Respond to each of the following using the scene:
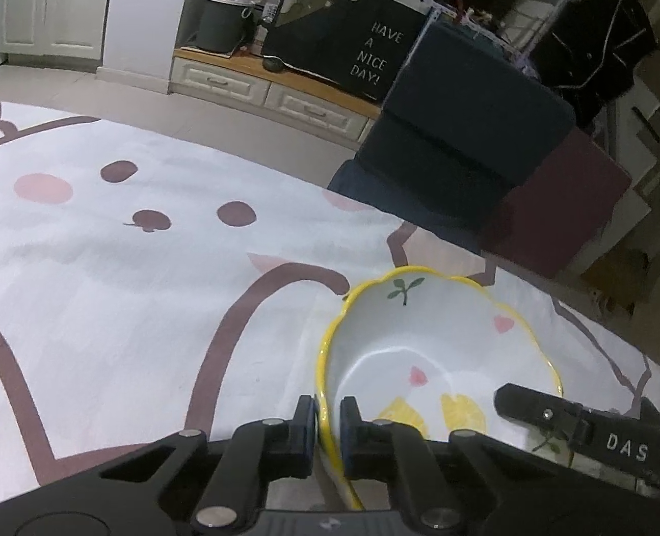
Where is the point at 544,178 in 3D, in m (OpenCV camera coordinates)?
(0.932, -0.423, 1.456)

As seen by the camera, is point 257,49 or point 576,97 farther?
point 257,49

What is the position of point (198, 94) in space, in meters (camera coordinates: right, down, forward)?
(-0.647, -0.889, 1.694)

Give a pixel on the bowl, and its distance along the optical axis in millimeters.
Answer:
[437,349], 203 millimeters

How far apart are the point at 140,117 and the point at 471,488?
1.828 metres

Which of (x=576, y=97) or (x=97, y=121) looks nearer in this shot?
(x=97, y=121)

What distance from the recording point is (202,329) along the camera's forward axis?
17.6 centimetres

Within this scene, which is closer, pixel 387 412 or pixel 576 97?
pixel 387 412

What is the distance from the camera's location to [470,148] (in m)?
0.826

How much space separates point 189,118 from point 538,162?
1454 mm

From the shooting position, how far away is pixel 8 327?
0.444 feet

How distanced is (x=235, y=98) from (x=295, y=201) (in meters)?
1.707

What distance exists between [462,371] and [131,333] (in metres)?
0.177

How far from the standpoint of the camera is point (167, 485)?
0.209 feet

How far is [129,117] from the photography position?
4.790ft

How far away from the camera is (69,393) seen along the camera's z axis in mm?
132

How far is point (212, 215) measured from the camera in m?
0.224

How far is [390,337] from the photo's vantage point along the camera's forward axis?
0.642 ft
